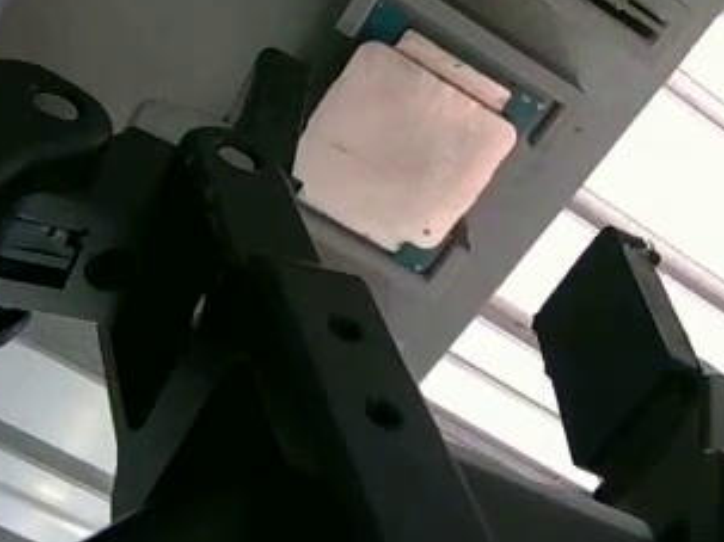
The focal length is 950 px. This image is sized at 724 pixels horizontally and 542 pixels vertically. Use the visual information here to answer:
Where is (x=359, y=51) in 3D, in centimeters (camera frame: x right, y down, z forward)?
(0.0, -4.8, 20.6)

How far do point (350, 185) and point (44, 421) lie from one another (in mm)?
130

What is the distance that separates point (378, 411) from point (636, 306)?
0.221 feet

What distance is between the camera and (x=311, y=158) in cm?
22.0

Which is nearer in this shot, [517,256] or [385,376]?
[385,376]

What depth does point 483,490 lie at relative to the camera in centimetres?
8.9

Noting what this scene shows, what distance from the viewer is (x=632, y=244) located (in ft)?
0.49

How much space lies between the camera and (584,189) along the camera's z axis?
0.24m

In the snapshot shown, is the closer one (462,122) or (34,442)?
(462,122)

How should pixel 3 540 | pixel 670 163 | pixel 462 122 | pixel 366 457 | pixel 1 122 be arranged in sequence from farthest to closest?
1. pixel 3 540
2. pixel 670 163
3. pixel 462 122
4. pixel 1 122
5. pixel 366 457

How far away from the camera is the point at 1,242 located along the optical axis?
10.2 centimetres

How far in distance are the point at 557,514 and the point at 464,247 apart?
0.480ft

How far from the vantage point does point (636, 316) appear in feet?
0.45

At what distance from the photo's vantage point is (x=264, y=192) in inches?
4.37

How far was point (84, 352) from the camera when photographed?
275mm

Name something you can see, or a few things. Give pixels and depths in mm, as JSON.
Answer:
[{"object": "cpu", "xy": [407, 149], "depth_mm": 217}]

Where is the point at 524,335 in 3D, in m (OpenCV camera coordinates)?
(0.046, 0.018, 0.269)

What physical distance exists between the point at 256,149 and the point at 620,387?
0.06 meters
